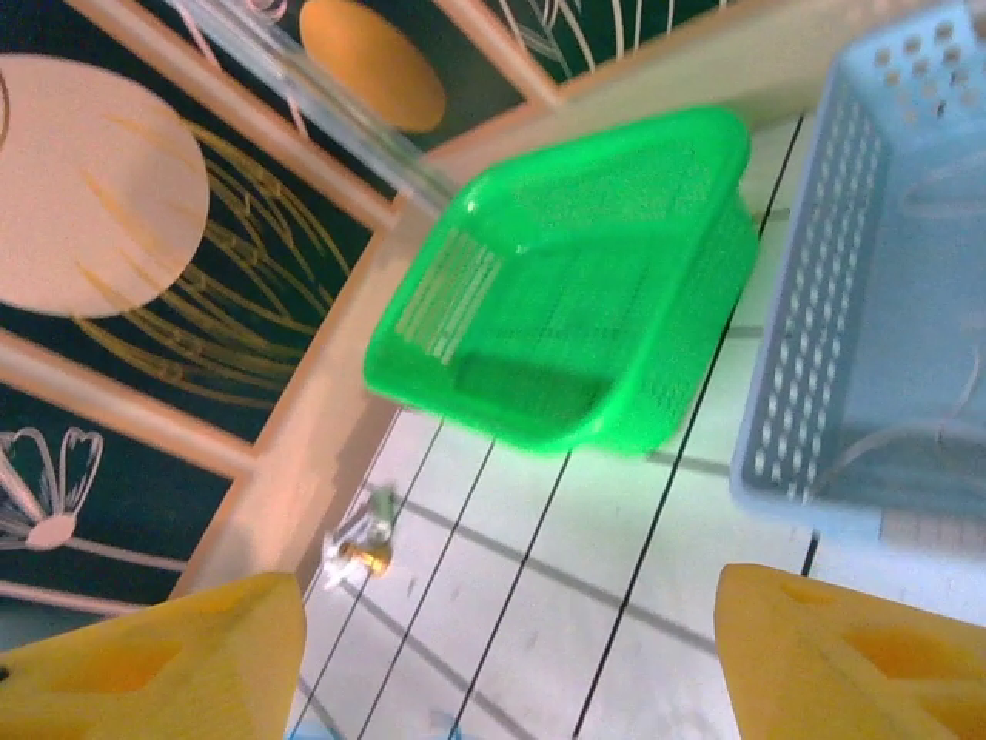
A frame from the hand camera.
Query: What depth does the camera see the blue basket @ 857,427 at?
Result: Approximately 327mm.
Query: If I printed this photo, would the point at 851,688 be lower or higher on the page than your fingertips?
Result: Lower.
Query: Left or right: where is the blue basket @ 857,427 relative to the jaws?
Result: Right.
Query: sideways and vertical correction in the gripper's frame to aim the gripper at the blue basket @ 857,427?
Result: Right by 194mm / down by 98mm.
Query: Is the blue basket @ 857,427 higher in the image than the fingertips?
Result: Yes.
